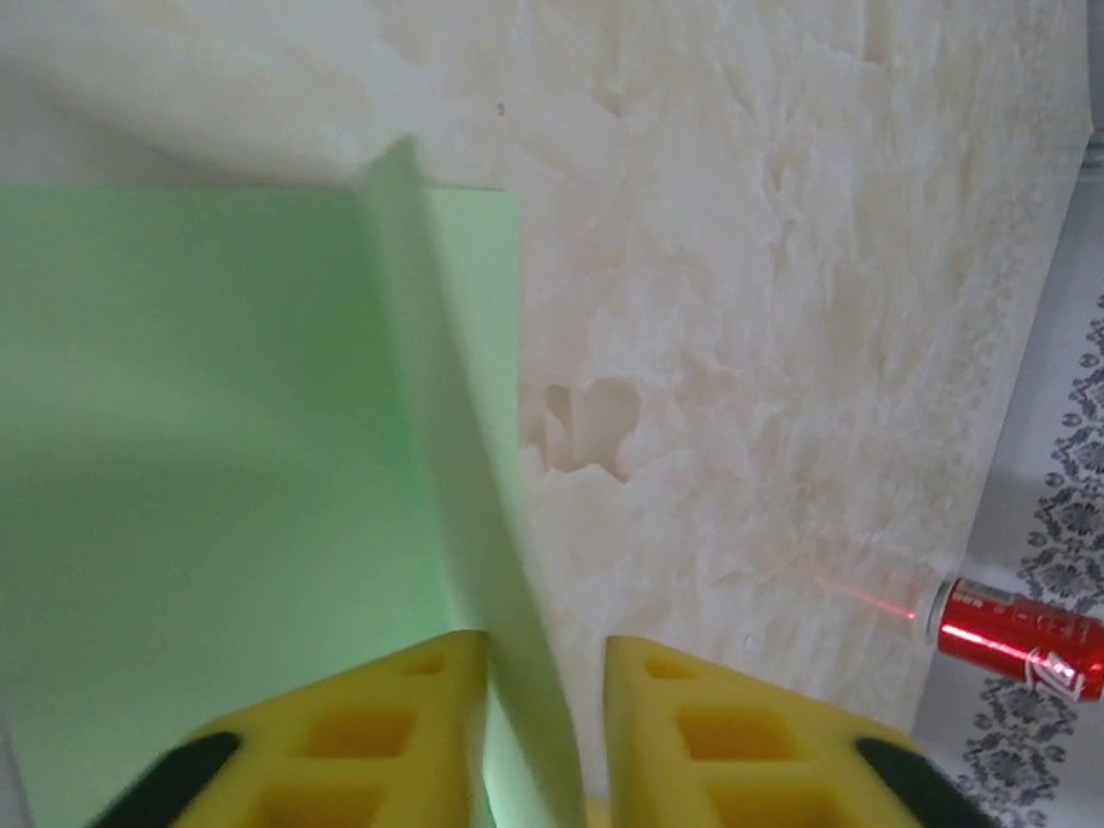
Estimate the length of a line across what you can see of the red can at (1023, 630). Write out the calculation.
Real span ≈ 6.3 cm
Edges: (1009, 677), (1033, 600)
Apparent span = sqrt((1033 - 1009)^2 + (677 - 600)^2) = 81 px
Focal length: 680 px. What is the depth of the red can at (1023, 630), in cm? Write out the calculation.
Distance = focal length * real span / apparent span = 680 * 6.3 / 81 = 52.9 cm
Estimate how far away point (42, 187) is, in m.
0.084
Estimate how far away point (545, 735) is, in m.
0.085
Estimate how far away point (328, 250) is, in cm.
11.3
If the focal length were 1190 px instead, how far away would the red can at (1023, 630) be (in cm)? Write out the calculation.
Distance = focal length * real span / apparent span = 1190 * 6.3 / 81 = 92.6 cm
